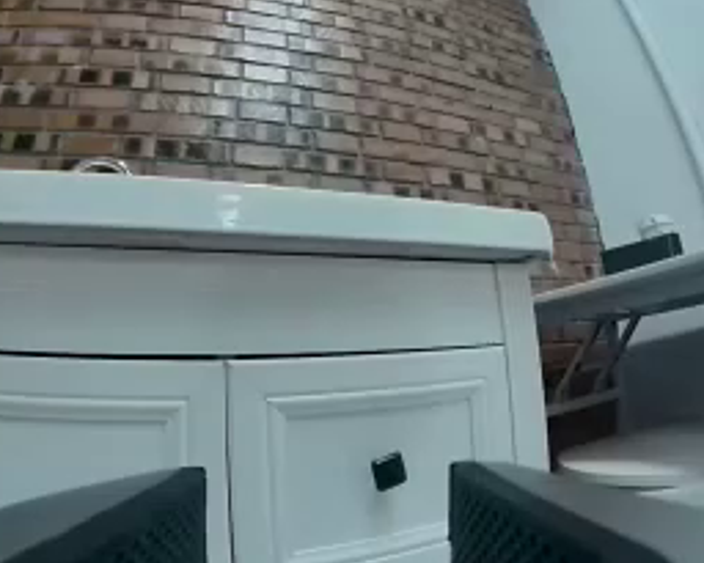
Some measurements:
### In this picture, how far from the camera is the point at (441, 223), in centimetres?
Looks like 40 centimetres.

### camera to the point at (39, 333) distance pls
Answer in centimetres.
28 centimetres from the camera.

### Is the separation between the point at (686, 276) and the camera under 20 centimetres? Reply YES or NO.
NO

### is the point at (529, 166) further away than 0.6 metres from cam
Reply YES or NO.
YES

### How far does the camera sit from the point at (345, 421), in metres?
Roughly 0.37 metres.

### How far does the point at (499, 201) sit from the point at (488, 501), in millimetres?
Best guess: 1063 millimetres.

